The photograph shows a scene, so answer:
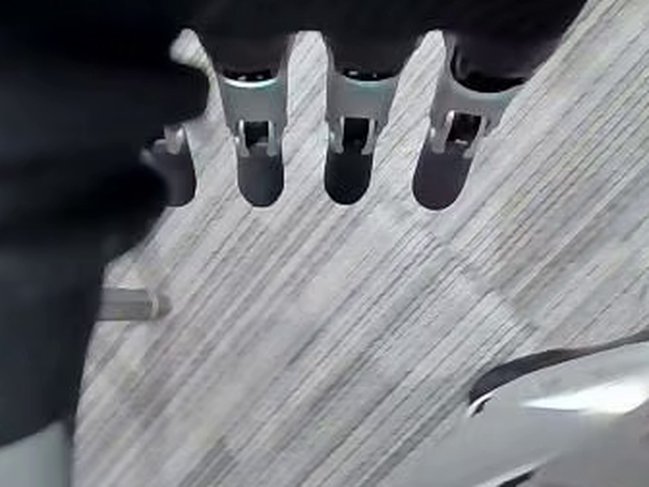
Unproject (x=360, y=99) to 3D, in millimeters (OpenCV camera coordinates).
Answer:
(7, -32, 139)

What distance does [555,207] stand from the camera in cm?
55.7

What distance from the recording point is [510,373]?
1.813 feet

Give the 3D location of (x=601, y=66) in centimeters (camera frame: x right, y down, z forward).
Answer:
(23.4, -14.8, 55.8)

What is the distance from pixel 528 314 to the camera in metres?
0.555

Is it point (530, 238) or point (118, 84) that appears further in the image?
point (530, 238)

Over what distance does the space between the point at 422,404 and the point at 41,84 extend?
56.5cm

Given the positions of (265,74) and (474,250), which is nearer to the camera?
(265,74)

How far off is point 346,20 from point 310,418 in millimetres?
552

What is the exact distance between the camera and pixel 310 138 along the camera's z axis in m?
0.623

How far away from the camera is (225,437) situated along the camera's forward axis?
616 millimetres

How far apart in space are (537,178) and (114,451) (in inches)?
21.05

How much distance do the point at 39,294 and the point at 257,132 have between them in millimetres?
99

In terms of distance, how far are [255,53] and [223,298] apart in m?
0.540

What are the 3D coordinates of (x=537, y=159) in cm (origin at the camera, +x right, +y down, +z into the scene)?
(18.7, -7.3, 56.3)

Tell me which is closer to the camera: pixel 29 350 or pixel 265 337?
pixel 29 350

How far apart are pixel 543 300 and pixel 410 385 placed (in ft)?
0.470

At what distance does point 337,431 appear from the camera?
0.590 m

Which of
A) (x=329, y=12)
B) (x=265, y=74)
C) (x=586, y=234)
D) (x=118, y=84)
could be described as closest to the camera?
(x=118, y=84)

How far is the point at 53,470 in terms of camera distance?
71mm

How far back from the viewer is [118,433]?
0.645 meters

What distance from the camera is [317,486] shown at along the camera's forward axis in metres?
0.589

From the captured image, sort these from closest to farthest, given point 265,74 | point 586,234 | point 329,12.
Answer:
point 329,12 < point 265,74 < point 586,234
